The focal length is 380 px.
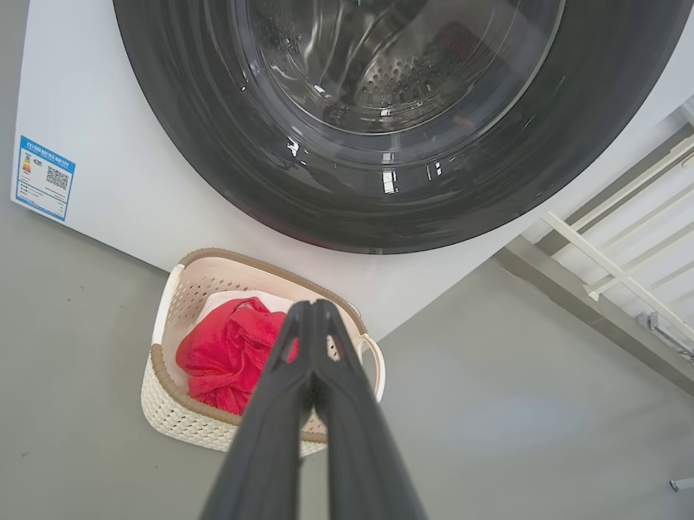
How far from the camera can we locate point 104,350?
43.0 cm

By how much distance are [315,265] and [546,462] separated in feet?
2.740

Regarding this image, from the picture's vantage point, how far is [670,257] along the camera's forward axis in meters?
1.534

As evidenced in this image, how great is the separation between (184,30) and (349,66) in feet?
0.561

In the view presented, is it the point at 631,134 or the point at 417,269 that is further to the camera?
the point at 417,269

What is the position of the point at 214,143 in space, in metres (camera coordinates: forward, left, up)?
(0.396, 0.140, 0.124)

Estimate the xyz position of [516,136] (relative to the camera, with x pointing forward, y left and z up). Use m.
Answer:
(0.431, -0.183, 0.133)

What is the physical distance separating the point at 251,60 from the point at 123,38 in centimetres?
11.8

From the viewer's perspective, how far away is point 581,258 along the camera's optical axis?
1592 millimetres

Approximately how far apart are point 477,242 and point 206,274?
357 millimetres

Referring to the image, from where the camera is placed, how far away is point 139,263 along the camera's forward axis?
0.527 m

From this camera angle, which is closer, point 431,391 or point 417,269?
point 417,269

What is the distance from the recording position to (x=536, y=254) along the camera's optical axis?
1586 millimetres

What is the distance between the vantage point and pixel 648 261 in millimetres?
1536

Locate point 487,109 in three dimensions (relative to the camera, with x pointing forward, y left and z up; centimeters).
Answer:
(43.4, -15.3, 16.4)

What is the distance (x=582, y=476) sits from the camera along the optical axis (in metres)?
1.023

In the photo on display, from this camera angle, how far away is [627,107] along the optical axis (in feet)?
1.229

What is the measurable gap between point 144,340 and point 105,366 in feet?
0.191

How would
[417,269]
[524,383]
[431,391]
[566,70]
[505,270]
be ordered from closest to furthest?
[566,70]
[417,269]
[431,391]
[524,383]
[505,270]

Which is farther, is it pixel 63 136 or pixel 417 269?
pixel 417 269

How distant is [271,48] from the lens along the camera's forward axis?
38.1 centimetres

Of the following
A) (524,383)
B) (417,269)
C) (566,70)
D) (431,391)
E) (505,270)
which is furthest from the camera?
(505,270)

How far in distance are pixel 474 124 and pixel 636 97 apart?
145mm
